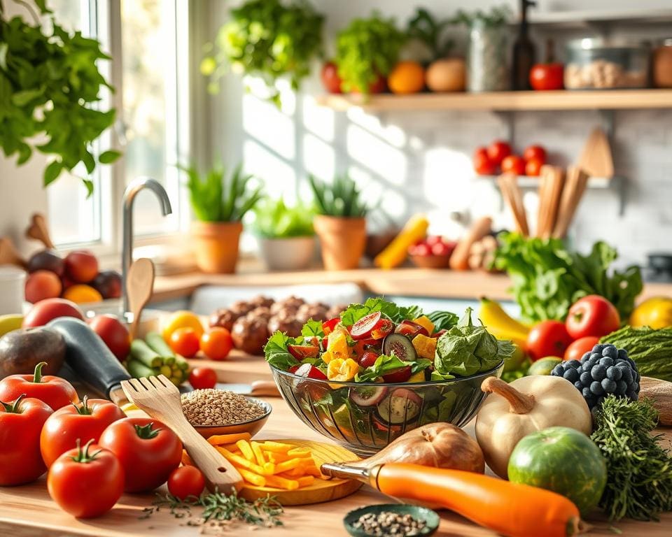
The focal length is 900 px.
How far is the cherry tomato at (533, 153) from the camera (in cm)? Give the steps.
Endpoints: (523, 153), (547, 153)
Real size ≈ 11.6 cm
Apparent size = 547 - 523 = 24 px
Distance = focal length × real size / apparent size = 900 × 11.6 / 24 = 435.0 cm
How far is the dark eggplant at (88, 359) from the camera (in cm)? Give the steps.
Endpoints: (52, 320), (116, 399)
Real size ≈ 20.6 cm
Apparent size = √((116 - 52)² + (399 - 320)²) = 102 px
Distance = focal length × real size / apparent size = 900 × 20.6 / 102 = 181.8 cm
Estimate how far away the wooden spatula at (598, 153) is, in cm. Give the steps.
Endpoints: (596, 127), (596, 178)
Real size ≈ 23.7 cm
Apparent size = 178 - 127 = 51 px
Distance = focal length × real size / apparent size = 900 × 23.7 / 51 = 418.2 cm
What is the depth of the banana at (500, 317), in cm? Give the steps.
Endpoints: (480, 299), (526, 335)
Real size ≈ 14.6 cm
Apparent size = √((526 - 480)² + (335 - 299)²) = 58 px
Distance = focal length × real size / apparent size = 900 × 14.6 / 58 = 226.6 cm
